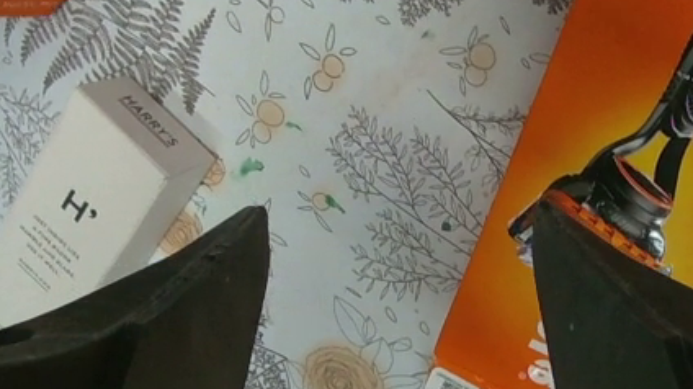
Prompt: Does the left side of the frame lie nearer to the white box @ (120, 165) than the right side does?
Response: Yes

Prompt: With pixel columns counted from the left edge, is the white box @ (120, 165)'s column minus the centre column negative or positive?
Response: Negative

